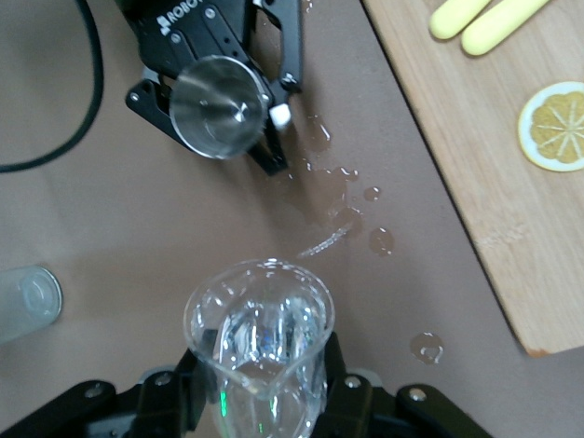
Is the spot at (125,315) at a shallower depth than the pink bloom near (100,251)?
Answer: not in this picture
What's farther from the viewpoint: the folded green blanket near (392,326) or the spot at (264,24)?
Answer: no folded green blanket visible
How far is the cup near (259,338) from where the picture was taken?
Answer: around 0.150 m
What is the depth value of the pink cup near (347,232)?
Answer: no pink cup visible
